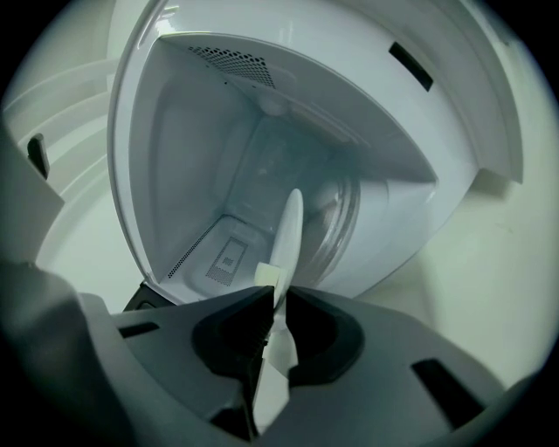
how far is it pixel (x=249, y=260) to pixel (x=265, y=125)
Give it in cm. Number only.

32.1

how far pixel (x=244, y=237) from pixel (x=285, y=147)
Give it in cm. Number only.

25.9

Find the real distance, not the image one, between pixel (x=253, y=248) and pixel (x=341, y=226). Give it in cm. Number only.

28.0

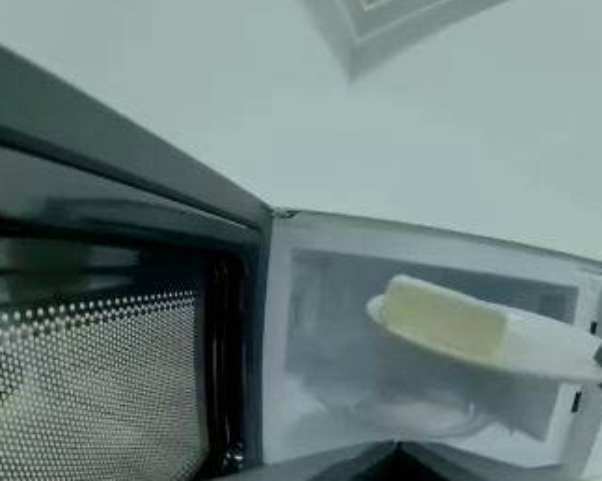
how far is it pixel (x=226, y=198) to pixel (x=142, y=399)
Give it in cm. Number only.

10.9

how far pixel (x=550, y=465) from the food at (x=448, y=321)
Give it in cm. Number only.

28.7

Find the real distance, not the image one, between pixel (x=492, y=396) and pixel (x=336, y=250). Give it in cm. Number only.

30.4

